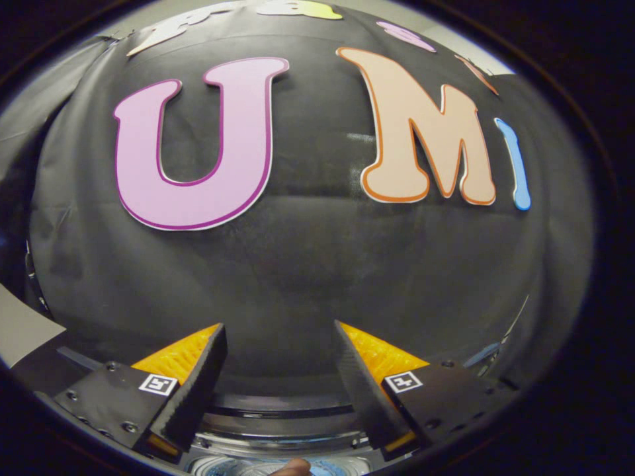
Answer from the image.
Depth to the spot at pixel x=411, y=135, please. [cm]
I'd say 24.8 centimetres.
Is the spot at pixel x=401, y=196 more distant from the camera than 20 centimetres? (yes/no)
yes
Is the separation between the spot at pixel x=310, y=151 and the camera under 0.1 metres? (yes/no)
no
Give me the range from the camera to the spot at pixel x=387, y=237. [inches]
Maybe 11.0 inches.
